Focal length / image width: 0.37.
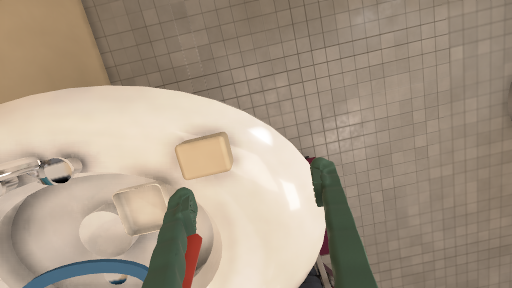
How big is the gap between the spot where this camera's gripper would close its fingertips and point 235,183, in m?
0.20

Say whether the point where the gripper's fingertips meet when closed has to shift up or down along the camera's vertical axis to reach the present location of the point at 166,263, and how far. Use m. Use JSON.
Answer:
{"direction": "down", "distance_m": 0.017}

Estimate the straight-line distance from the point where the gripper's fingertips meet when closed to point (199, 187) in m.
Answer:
0.24

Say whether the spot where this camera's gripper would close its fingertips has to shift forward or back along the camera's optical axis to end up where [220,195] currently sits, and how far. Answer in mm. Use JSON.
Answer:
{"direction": "forward", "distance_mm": 208}

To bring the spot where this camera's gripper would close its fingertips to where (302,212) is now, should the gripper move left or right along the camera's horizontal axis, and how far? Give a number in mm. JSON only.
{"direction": "right", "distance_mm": 92}

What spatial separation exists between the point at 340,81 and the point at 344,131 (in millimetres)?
305

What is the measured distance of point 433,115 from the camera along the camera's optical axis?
1.26 metres

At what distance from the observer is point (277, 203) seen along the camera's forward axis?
0.38m

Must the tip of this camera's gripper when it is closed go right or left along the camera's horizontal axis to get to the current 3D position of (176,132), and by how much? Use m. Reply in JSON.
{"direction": "left", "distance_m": 0.134}

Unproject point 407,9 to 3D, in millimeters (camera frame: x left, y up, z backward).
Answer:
(-854, 758, -1138)

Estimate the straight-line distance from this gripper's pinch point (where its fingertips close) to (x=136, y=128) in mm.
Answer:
272

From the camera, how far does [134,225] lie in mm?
372

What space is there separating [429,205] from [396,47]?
107.0cm

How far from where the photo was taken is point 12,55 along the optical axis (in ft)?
2.30

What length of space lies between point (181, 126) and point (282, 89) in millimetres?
953

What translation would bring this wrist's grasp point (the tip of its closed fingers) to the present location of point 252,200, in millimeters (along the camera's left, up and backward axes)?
(4, -69, -202)

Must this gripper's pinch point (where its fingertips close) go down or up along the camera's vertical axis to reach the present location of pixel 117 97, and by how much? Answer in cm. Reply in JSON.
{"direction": "up", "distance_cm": 11.6}

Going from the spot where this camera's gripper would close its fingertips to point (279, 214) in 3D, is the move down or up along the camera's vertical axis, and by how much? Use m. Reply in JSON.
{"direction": "down", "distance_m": 0.098}

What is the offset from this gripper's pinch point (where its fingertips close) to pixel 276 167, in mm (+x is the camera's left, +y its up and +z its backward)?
(-40, -8, -199)

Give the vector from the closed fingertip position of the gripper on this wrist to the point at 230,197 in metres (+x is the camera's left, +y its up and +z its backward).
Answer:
(0.045, -0.065, -0.207)
